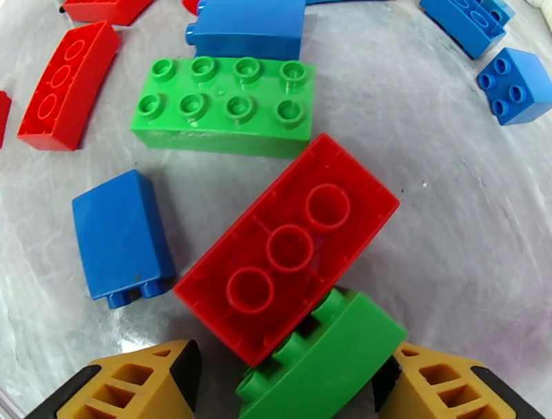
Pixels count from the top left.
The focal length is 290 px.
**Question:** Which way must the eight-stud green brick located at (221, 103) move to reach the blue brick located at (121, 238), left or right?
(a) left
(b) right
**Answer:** a

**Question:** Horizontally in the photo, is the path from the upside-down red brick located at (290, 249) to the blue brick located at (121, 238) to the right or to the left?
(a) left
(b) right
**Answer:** a

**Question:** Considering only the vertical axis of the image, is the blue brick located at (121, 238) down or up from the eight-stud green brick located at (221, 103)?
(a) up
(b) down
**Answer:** b

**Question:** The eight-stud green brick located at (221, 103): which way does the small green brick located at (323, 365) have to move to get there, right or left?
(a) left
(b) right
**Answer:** a

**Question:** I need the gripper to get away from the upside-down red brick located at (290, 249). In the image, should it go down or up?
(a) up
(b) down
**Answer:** b

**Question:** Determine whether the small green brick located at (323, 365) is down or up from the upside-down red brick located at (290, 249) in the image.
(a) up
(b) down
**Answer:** b

